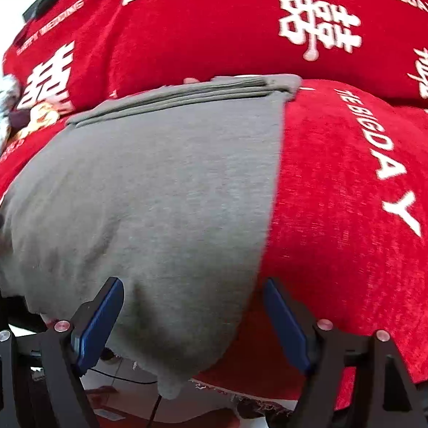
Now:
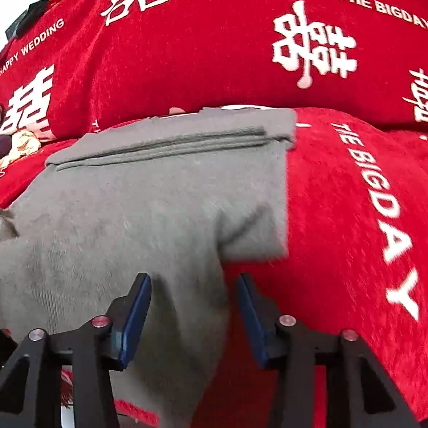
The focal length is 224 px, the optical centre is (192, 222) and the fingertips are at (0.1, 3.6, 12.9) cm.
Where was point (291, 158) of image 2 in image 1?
[290, 107]
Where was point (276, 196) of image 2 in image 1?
[272, 137]
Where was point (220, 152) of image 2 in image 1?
[225, 101]
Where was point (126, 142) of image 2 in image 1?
[142, 97]
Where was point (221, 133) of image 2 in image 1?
[227, 85]
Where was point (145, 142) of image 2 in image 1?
[159, 95]
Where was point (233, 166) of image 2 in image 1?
[235, 112]
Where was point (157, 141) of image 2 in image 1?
[169, 93]
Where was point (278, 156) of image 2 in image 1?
[277, 101]
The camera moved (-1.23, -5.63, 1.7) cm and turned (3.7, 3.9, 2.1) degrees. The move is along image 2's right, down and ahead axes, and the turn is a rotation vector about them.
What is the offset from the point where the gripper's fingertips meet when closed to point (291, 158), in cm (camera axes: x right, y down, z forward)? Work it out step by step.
Same point in image 1: (290, 107)
Lens distortion: too large to triangulate
Estimated depth ≈ 21.6 cm
Right of the camera ≈ 10.6 cm
Down from the camera ≈ -6.8 cm
Offset = (right, down, depth) - fingertips = (10.6, -6.8, 21.6) - (0.1, 3.6, 12.9) = (10.5, -10.4, 8.7) cm
Between the fingers? no
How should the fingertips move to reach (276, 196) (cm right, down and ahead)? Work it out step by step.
Same point in image 1: (272, 137)
Lens distortion: too large to triangulate
Estimated depth ≈ 16.8 cm
Right of the camera ≈ 6.7 cm
Down from the camera ≈ -2.1 cm
Offset = (right, down, depth) - fingertips = (6.7, -2.1, 16.8) - (0.1, 3.6, 12.9) = (6.6, -5.7, 3.9) cm
Between the fingers? no
